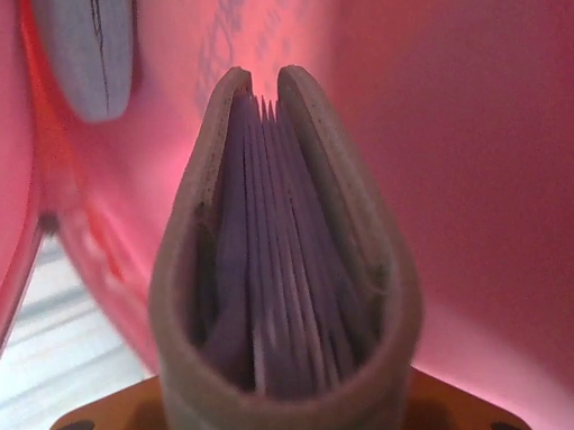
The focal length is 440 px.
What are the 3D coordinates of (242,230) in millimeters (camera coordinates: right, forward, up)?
(-7, 69, -2)

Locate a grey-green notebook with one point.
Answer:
[287, 271]

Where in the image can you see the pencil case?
(84,24)

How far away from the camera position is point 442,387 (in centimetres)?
7.2

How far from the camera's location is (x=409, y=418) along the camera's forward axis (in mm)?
66

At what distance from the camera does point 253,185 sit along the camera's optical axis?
0.249 feet

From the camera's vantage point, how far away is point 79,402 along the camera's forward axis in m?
0.65

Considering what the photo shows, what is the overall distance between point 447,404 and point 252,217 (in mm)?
42

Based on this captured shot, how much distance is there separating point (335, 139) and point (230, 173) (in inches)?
0.76

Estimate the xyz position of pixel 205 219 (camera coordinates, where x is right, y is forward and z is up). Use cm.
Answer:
(-1.2, 6.6, -0.1)

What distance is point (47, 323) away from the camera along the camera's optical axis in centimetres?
62.2

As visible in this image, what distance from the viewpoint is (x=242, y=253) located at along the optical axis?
66mm

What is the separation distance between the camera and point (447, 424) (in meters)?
0.06

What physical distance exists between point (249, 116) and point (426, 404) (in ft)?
0.20

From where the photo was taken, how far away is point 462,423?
63 mm

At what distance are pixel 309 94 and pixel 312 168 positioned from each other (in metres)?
0.02

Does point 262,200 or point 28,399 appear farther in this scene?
point 28,399
